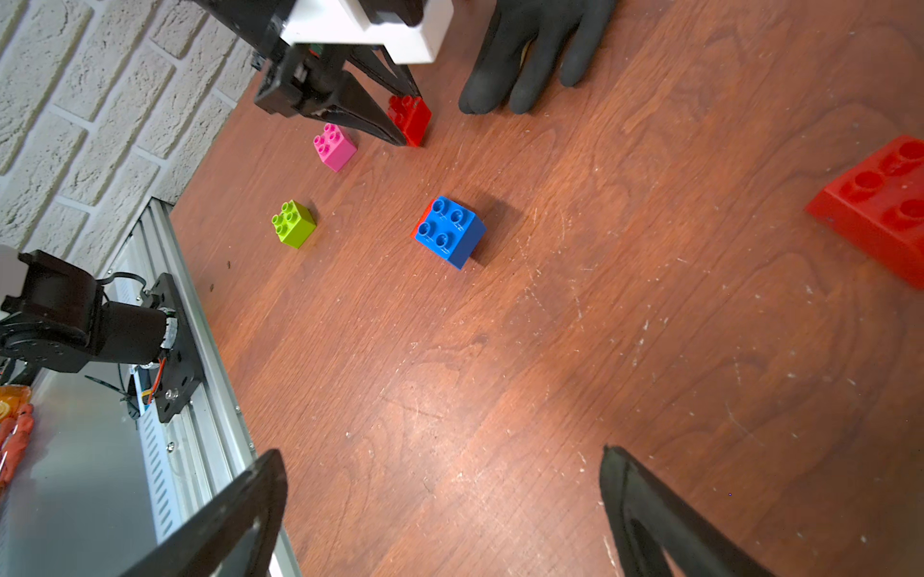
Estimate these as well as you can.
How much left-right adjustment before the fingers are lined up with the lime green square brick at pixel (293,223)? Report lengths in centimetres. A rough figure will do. left 15
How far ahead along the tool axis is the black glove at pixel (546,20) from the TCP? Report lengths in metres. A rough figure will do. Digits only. 0.22
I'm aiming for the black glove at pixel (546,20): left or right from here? right
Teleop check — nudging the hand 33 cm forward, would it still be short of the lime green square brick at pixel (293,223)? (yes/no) No
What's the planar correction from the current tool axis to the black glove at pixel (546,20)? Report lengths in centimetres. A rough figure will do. right 7, then up 14
